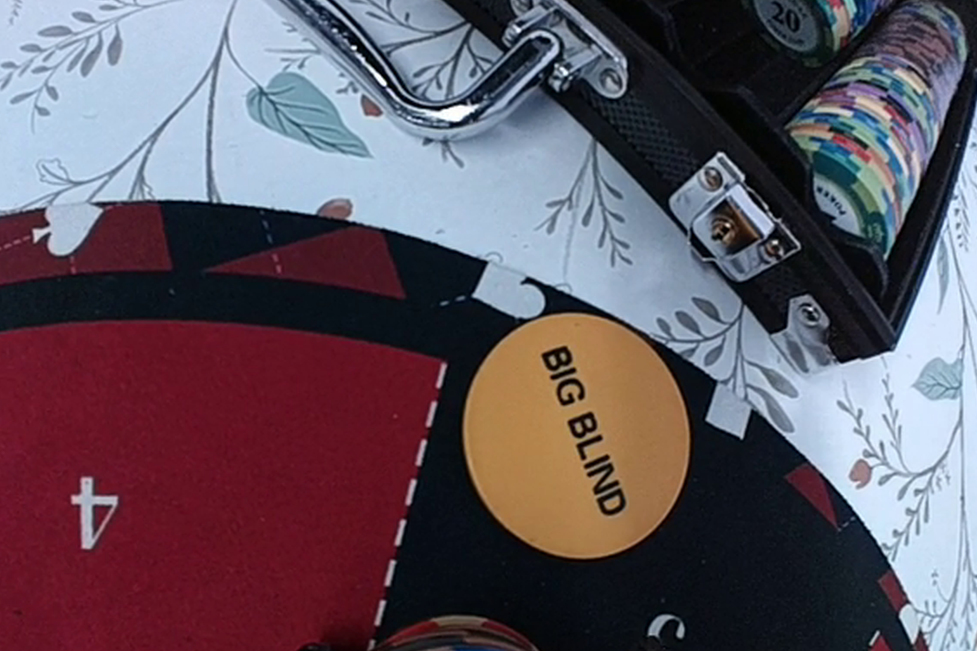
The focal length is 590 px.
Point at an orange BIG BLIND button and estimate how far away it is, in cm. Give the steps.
Pixel: (575, 428)
Endpoints: (521, 327), (631, 545)
Span in the image = √((631 - 521)² + (545 - 327)²) = 244 px
True span ≈ 4.8 cm
Distance = focal length × true span / span in the image = 590 × 4.8 / 244 = 11.6 cm
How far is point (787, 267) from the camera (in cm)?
11.9
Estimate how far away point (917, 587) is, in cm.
13.6
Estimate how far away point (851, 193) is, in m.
0.104
